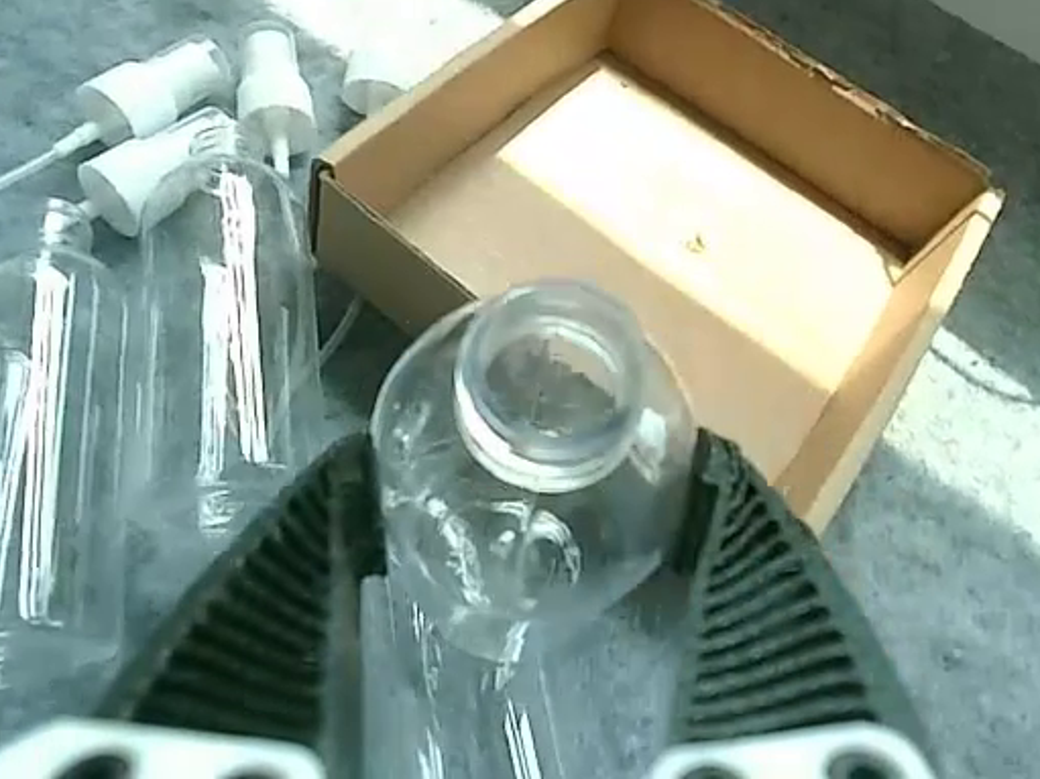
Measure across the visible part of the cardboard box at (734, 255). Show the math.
Real size ~ 14.8 cm
Opposite edges: (421, 85), (921, 357)
Size in the image = sqrt((921 - 421)**2 + (357 - 85)**2) = 569 px
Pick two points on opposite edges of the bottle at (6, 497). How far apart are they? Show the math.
Real size ~ 10.1 cm
Opposite edges: (4, 685), (9, 260)
Size in the image = sqrt((9 - 4)**2 + (685 - 260)**2) = 425 px
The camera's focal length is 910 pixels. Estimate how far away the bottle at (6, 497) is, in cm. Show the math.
Depth = focal length * real size / size in the image = 910 * 10.1 / 425 = 21.6 cm
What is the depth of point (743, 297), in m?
0.276
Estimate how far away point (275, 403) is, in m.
0.226
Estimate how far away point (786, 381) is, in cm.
26.3
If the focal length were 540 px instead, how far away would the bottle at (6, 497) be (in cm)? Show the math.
Depth = focal length * real size / size in the image = 540 * 10.1 / 425 = 12.8 cm
